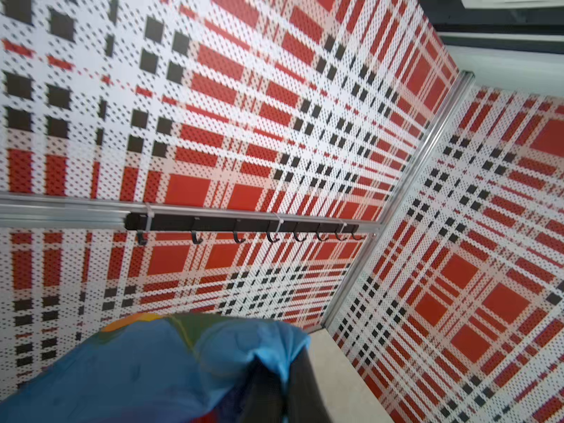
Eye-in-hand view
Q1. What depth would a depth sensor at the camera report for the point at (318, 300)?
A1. Around 926mm.

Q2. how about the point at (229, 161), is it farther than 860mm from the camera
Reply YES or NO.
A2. NO

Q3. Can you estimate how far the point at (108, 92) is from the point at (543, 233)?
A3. That's roughly 898mm.

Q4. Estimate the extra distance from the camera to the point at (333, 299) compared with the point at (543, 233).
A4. 413mm more distance.

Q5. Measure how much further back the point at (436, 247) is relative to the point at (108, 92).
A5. Roughly 447mm.

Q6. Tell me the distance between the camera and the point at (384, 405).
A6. It's about 820mm away.

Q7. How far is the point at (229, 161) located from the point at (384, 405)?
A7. I'd say 930mm.

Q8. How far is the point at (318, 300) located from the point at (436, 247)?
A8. About 444mm.

